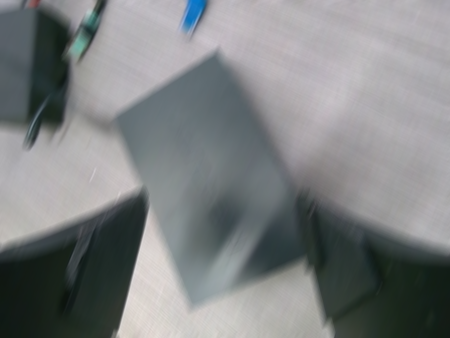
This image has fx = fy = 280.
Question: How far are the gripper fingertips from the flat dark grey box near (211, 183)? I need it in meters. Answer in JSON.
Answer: {"value_m": 0.045}

